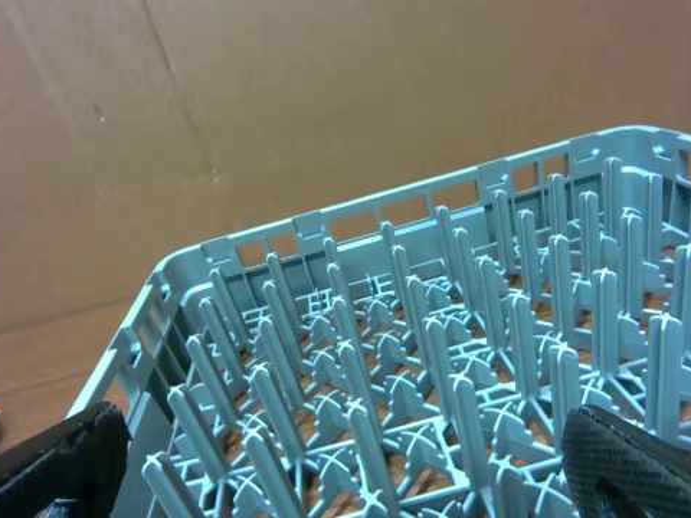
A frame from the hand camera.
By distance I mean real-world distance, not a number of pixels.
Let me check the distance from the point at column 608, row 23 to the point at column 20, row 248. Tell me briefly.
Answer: Somewhere around 0.779 m.
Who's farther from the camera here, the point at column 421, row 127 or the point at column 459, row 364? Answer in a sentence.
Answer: The point at column 421, row 127 is further away.
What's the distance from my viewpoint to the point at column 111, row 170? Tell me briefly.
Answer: Estimated at 0.575 m.
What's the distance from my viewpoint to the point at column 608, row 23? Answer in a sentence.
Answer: It's roughly 0.524 m from the lens.
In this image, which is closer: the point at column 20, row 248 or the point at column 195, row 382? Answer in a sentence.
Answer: It looks like the point at column 195, row 382 is nearer.
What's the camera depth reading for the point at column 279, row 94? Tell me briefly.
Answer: Depth: 0.543 m.
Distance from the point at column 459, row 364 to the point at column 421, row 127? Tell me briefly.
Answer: ~0.325 m
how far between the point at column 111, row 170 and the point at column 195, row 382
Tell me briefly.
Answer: approx 0.318 m
